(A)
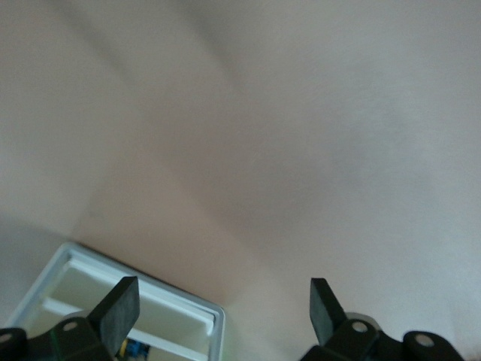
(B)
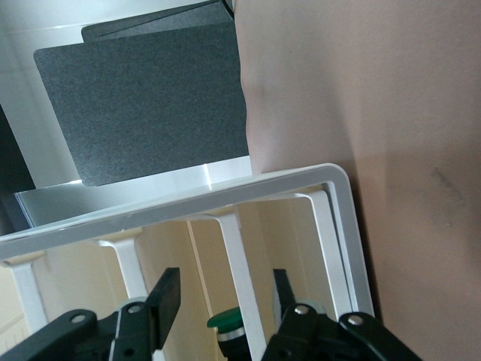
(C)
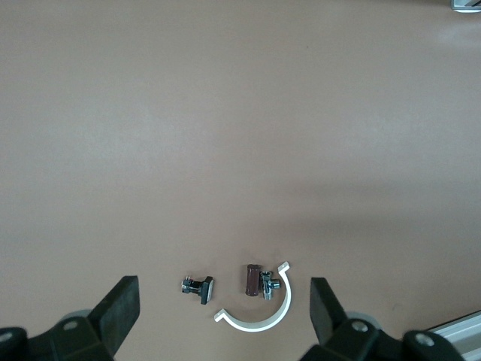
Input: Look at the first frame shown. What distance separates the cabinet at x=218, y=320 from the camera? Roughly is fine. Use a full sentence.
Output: Looking through the camera, the cabinet at x=218, y=320 is about 496 mm away.
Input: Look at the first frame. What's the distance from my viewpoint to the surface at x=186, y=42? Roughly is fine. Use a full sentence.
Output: In camera coordinates, the surface at x=186, y=42 has a depth of 249 mm.
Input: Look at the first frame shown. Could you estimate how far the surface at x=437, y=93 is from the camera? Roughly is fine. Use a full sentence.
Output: The surface at x=437, y=93 appears at a camera distance of 253 mm.
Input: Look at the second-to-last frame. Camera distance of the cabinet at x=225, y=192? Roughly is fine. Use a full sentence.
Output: Looking through the camera, the cabinet at x=225, y=192 is about 186 mm away.
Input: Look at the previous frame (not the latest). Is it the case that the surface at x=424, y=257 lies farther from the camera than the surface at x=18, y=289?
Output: no
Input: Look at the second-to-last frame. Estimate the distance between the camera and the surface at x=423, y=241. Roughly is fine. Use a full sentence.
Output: From the look of it, the surface at x=423, y=241 is 146 mm from the camera.
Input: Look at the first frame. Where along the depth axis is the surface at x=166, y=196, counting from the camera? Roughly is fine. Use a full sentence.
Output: Measured from the camera, the surface at x=166, y=196 is 358 mm away.
